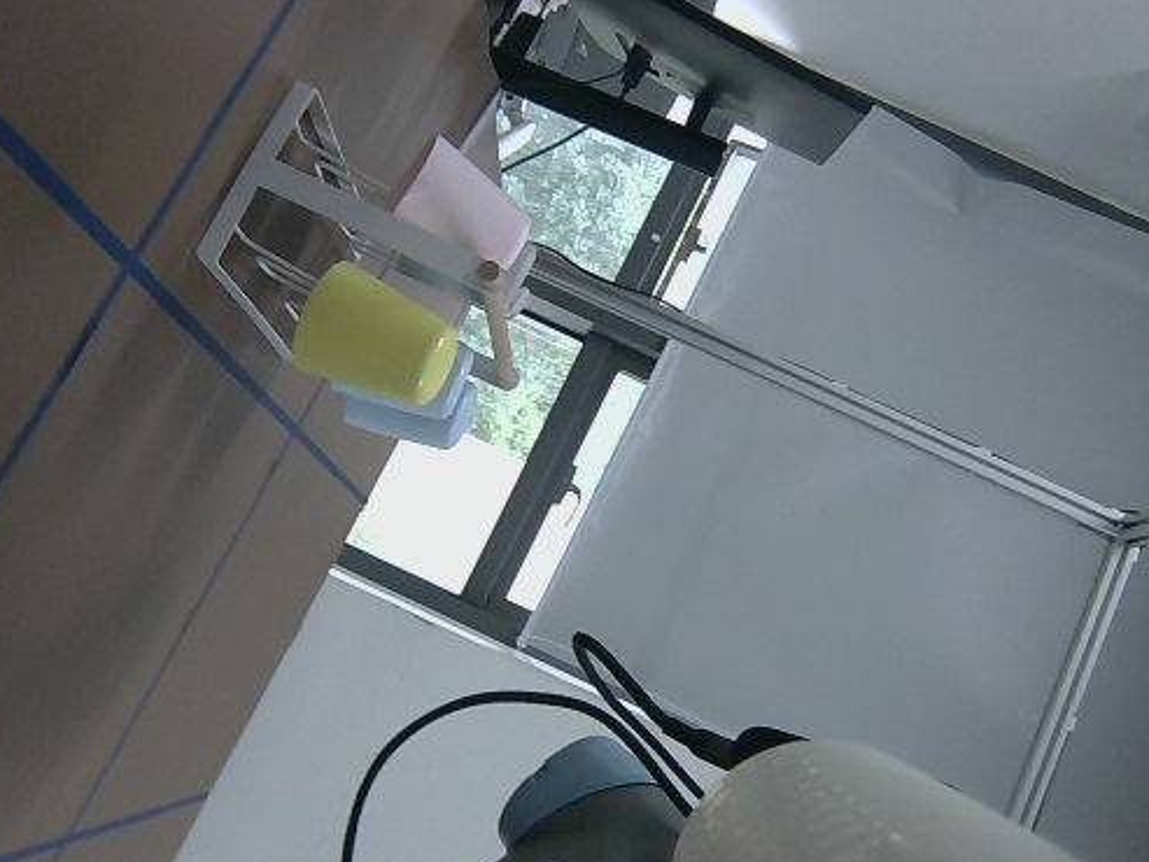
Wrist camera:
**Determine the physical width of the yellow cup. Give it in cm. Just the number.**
6.5

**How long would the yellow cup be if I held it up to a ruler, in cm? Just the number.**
9.4

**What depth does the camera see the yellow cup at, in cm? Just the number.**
66.0

